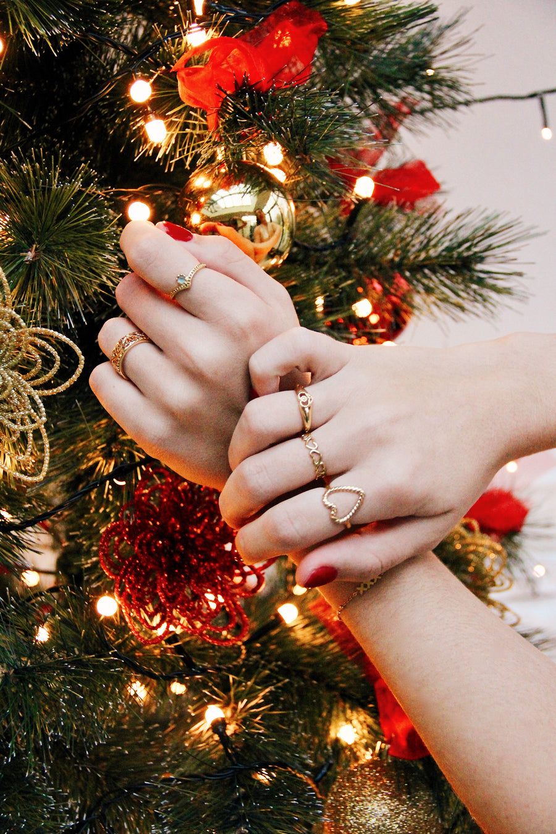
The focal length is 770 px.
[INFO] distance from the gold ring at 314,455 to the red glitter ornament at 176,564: 5.8 inches
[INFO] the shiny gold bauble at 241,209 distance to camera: 14.8 inches
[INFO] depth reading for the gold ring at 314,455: 13.2 inches
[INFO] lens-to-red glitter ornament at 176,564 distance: 17.5 inches
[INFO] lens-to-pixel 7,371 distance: 13.7 inches
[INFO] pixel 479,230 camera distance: 20.6 inches
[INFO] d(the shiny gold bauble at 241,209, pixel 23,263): 4.2 inches
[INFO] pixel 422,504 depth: 13.5 inches
